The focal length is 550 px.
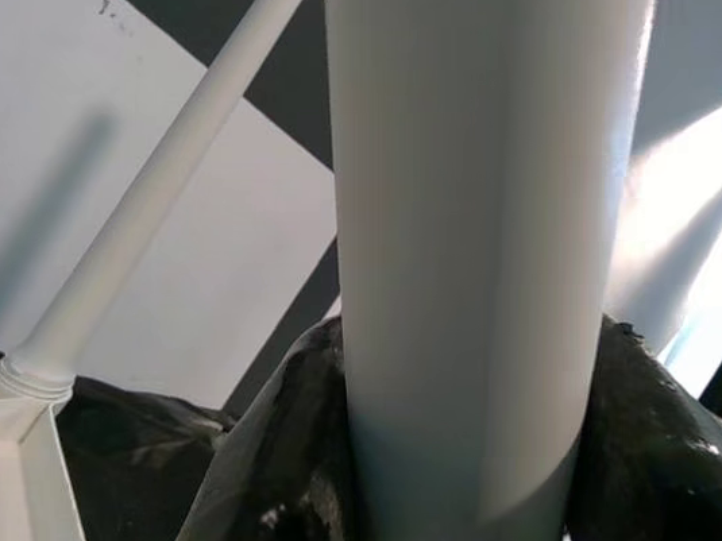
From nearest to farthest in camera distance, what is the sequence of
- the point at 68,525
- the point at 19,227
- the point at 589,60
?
1. the point at 589,60
2. the point at 68,525
3. the point at 19,227

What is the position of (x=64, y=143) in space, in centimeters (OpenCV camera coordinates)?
(-24.1, -10.3, 45.3)

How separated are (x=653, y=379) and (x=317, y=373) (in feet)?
0.136

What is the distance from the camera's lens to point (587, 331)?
0.060 m

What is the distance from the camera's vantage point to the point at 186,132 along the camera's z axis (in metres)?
0.389

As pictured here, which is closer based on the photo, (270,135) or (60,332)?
(60,332)

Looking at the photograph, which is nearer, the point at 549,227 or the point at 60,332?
the point at 549,227

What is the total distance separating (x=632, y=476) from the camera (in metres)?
0.057

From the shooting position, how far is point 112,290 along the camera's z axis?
39.2 cm

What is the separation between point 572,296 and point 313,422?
0.032 meters

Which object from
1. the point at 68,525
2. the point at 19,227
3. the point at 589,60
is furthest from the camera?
the point at 19,227

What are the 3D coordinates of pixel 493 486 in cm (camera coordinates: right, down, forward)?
(1.5, 2.5, 6.2)

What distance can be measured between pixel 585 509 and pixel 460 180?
4.3 cm

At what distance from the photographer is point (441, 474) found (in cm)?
6.3

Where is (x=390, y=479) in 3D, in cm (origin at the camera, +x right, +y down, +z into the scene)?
(0.4, 2.6, 6.7)

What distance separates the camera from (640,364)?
6.7cm

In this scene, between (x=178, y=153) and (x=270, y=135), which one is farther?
(x=270, y=135)

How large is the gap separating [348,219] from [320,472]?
0.028 m

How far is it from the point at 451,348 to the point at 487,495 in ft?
0.064

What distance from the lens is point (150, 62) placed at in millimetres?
470

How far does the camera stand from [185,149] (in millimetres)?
390

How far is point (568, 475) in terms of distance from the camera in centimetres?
6.6

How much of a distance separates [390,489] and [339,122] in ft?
0.146
